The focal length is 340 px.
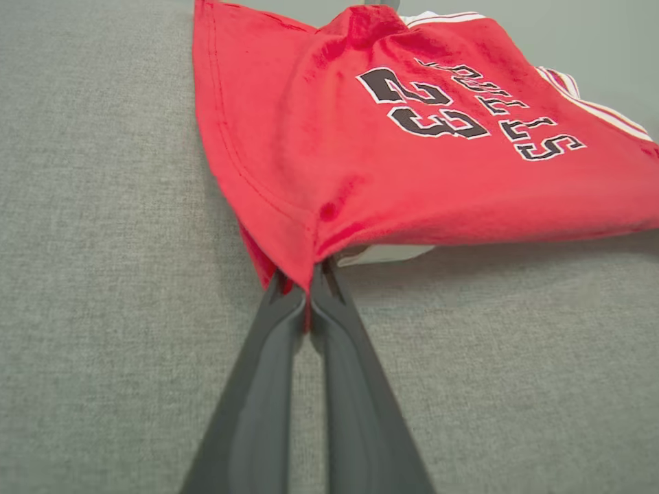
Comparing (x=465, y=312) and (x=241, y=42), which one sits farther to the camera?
(x=241, y=42)

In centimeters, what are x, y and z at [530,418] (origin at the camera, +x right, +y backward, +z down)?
(9.0, -15.9, 7.7)

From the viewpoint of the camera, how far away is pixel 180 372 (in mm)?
123

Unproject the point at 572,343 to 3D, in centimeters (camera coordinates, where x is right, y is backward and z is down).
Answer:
(12.5, -18.4, 5.0)

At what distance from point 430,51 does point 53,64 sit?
30.2 centimetres

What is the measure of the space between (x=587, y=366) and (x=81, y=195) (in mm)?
265

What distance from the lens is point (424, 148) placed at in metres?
0.21

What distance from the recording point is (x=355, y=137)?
20.5 centimetres

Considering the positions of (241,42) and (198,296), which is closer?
(198,296)

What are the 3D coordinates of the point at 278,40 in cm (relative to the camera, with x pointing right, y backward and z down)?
(-4.2, -26.9, -17.4)

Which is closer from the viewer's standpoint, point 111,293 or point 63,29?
point 111,293

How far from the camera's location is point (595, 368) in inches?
7.16

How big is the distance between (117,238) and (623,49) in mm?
1013

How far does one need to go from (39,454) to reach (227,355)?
0.07 m

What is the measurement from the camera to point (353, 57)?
10.71 inches

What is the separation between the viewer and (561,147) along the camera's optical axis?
247 millimetres

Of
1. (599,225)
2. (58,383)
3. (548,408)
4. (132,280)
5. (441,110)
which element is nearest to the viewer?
(58,383)

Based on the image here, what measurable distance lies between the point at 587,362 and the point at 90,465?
0.23 meters

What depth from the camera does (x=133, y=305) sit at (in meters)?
0.13

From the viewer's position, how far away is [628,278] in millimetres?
223

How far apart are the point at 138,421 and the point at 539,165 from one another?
26.0cm

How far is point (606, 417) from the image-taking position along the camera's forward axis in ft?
0.56

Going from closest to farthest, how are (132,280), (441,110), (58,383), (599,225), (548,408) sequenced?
(58,383), (132,280), (548,408), (599,225), (441,110)
